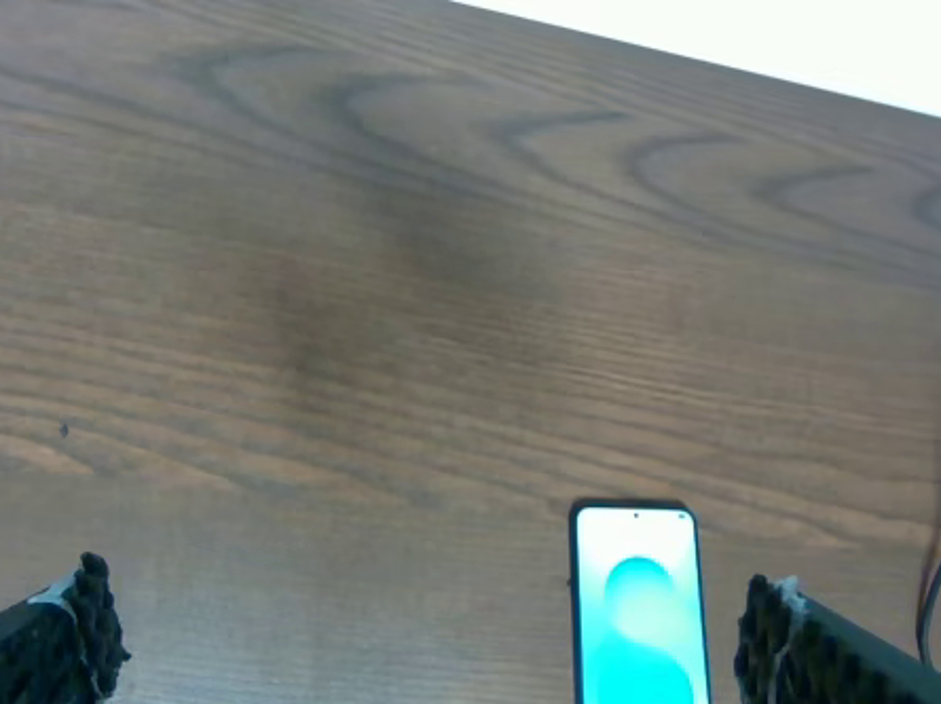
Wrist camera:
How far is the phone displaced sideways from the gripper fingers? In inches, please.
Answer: right by 4.3
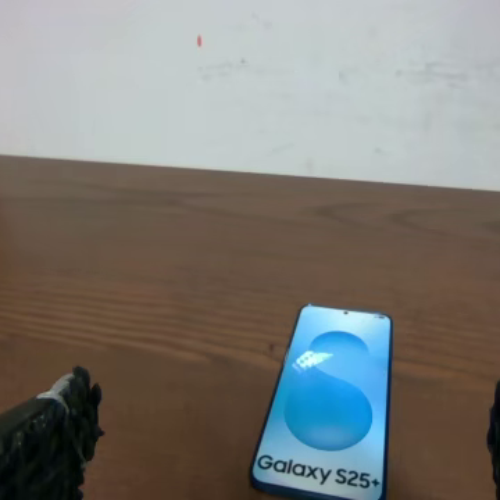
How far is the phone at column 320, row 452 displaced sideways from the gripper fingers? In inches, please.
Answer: right by 0.5
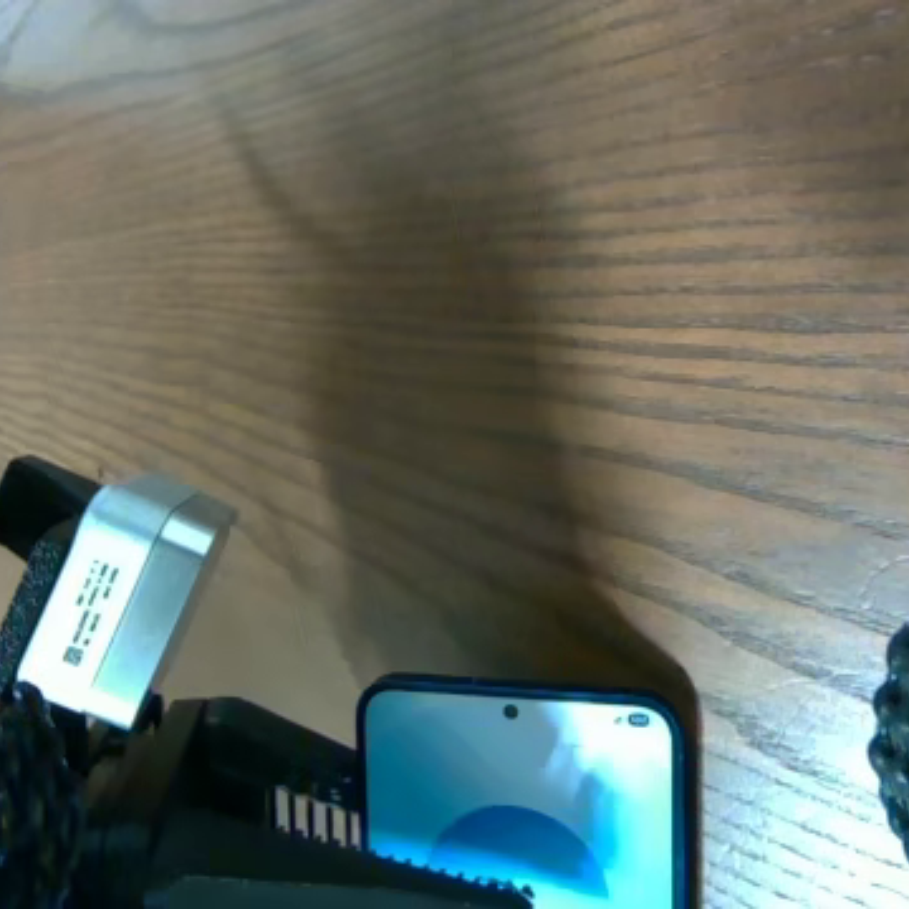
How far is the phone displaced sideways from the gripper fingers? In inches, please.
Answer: right by 0.7
